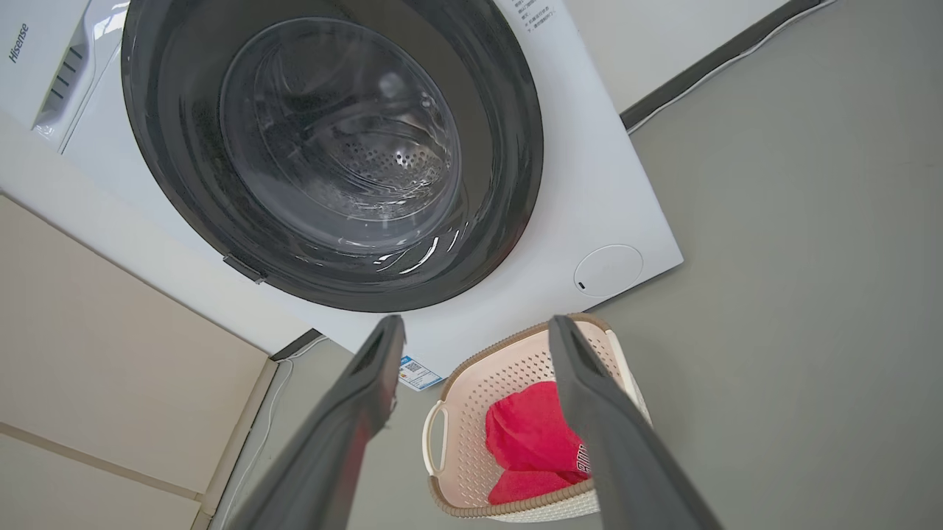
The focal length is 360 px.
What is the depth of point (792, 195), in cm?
59.5
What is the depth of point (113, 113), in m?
0.440
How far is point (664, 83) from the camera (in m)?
0.989
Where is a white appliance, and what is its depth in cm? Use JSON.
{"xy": [525, 232], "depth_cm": 56.2}
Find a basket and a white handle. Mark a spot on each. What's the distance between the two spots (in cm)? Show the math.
Basket: at (512, 365), depth: about 61.2 cm
White handle: at (437, 409), depth: about 59.2 cm
Gap across the image: about 14.2 cm
Depth gap = 61.2 - 59.2 = 2.0 cm
Total distance = sqrt(gap across the image^2 + depth gap^2) = sqrt(14.2^2 + 2.0^2) = 14.3 cm
